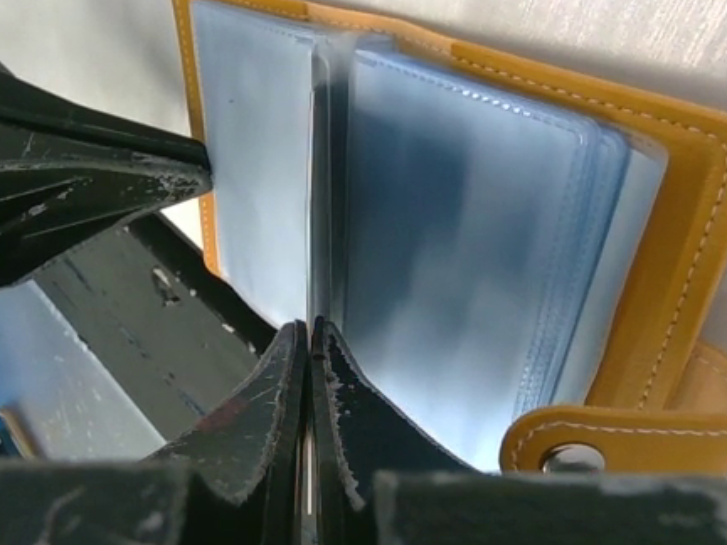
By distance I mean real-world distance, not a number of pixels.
Input: Please give distance of the spot at (492, 206) from the spot at (362, 138). A rough figure will do. Tell me briefly.
Output: Straight line: 36mm.
Input: please estimate depth for the spot at (579, 444)
A rough figure will do. Tell me briefly.
Output: 109mm or so.
Input: What depth would a depth sensor at the camera report for the spot at (362, 138)? A rough figure will do. Tell me briefly.
Output: Roughly 147mm.
Input: Which is further off, the spot at (514, 369) or the spot at (675, 187)? Tell me briefly.
Output: It would be the spot at (514, 369).
Input: farther from camera: the spot at (535, 431) or the spot at (387, 229)? Tell me briefly.
Output: The spot at (387, 229) is the more distant one.
